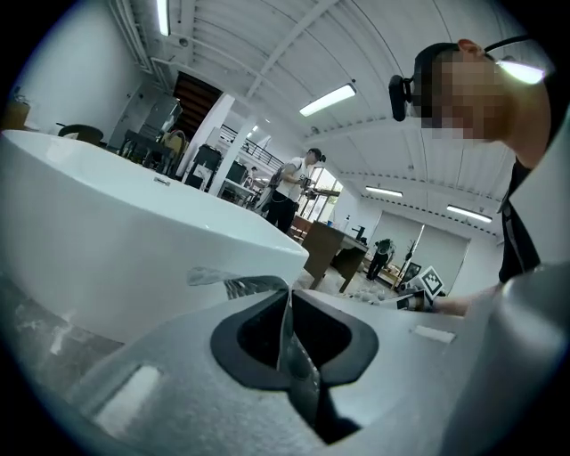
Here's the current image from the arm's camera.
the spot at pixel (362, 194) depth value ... 5351 millimeters
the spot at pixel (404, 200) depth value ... 3913 millimeters
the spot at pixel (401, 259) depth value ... 4068 millimeters
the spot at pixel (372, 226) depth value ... 4955 millimeters
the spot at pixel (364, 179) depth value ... 3967 millimeters
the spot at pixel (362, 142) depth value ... 2632 millimeters
